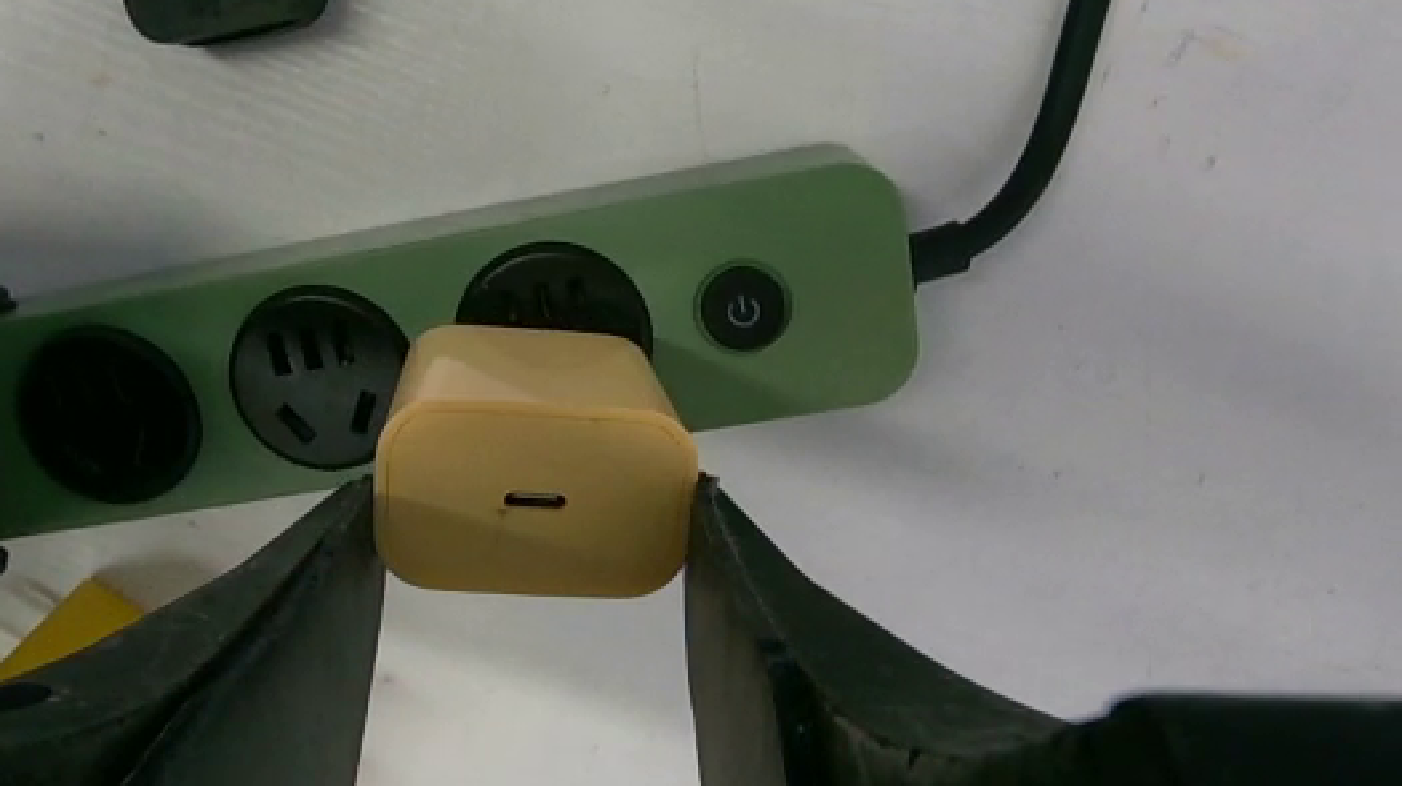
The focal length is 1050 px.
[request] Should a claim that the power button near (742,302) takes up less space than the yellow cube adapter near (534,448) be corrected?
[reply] No
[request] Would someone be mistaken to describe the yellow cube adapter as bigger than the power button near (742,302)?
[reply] No
